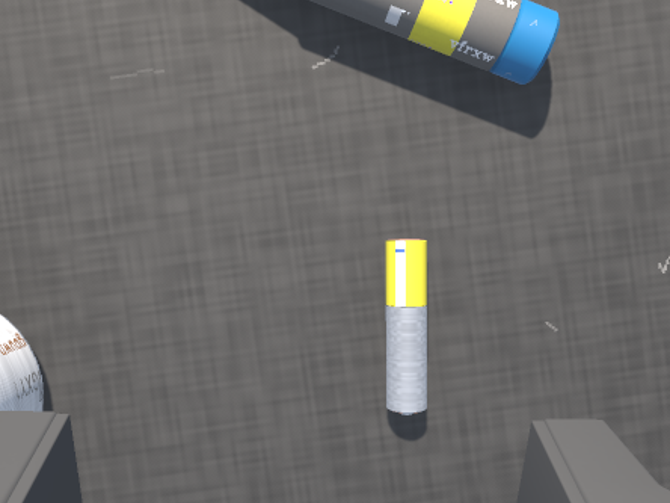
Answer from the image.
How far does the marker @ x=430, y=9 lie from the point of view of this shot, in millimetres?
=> approx. 161 mm
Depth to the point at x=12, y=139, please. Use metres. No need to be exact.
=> approx. 0.18 m
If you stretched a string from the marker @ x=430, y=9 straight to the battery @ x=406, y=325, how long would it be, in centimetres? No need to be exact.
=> approx. 8 cm
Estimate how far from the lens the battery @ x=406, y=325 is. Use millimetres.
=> approx. 171 mm
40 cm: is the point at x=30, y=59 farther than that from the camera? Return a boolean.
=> false
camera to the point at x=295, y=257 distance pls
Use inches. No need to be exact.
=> approx. 7 in
